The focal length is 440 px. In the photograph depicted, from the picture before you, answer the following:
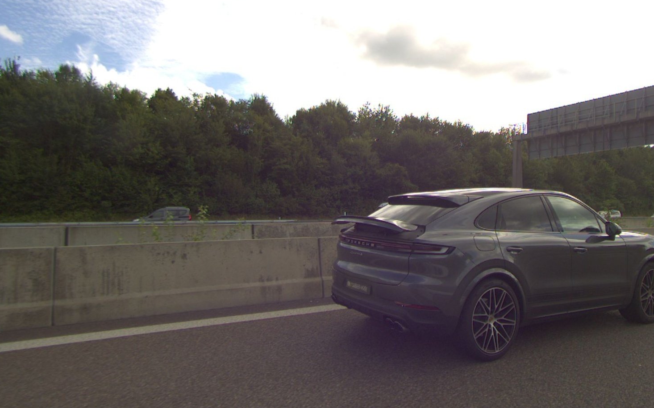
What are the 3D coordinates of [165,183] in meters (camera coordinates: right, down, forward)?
(-17.10, -2.13, 48.14)

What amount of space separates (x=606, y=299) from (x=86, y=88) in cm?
5625

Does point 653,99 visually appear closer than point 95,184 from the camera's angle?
Yes

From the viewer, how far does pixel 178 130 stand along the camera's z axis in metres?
50.8

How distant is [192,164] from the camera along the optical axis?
161ft

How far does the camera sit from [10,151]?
45676mm

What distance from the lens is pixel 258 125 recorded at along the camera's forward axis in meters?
58.3

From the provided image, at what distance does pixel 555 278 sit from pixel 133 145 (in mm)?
47558

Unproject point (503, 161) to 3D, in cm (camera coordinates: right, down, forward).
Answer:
(3032, -697, 7342)

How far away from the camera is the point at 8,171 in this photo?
136 ft

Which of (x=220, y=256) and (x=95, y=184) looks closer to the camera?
(x=220, y=256)

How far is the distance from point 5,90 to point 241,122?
24.6 meters

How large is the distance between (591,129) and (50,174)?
48.6 metres

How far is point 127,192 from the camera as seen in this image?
4505 centimetres

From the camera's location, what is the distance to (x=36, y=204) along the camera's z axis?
139 ft

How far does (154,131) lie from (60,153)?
899 centimetres

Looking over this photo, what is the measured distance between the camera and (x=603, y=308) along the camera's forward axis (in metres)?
5.95

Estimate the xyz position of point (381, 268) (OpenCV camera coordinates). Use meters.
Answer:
(0.44, 0.50, 3.55)

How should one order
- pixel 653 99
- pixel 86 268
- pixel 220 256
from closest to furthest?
pixel 220 256 < pixel 86 268 < pixel 653 99

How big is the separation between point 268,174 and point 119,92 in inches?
762

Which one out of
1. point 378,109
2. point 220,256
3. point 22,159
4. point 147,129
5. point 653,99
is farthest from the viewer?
point 378,109

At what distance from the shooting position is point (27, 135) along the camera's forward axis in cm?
4529

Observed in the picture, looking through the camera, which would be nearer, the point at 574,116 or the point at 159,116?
the point at 574,116
